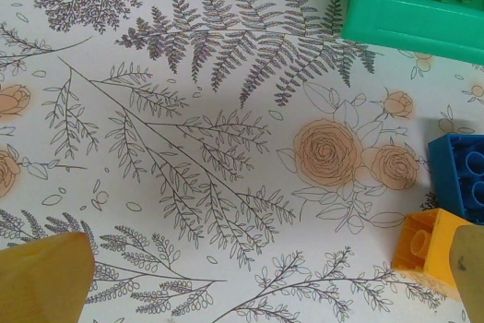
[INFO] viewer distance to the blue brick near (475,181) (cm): 18.8
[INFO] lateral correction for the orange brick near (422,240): right
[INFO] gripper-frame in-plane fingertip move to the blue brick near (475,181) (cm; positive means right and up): +10.9, -4.1
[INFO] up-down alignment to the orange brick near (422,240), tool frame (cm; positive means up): -5.9
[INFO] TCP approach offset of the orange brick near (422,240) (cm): 6.1
